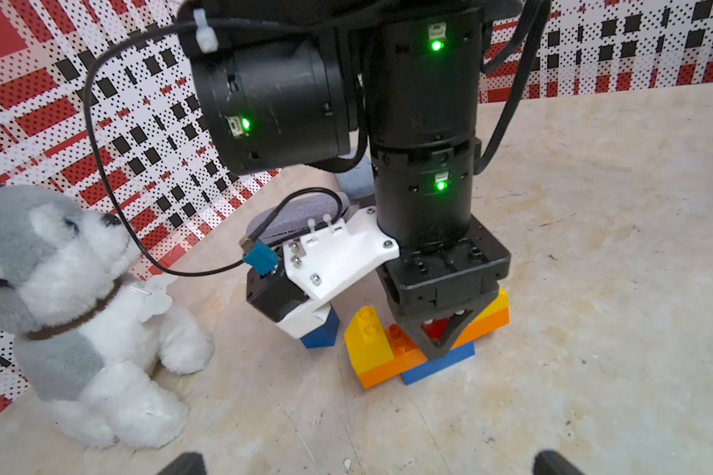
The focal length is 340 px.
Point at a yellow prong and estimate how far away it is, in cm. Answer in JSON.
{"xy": [365, 333], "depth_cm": 25.3}
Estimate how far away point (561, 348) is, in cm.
27.0
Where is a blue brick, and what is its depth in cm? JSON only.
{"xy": [442, 361], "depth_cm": 28.0}
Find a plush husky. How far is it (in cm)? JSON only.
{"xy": [47, 301], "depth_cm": 25.4}
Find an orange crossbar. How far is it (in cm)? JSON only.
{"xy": [388, 361], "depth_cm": 25.6}
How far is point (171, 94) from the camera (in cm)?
56.6
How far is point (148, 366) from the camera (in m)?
0.340
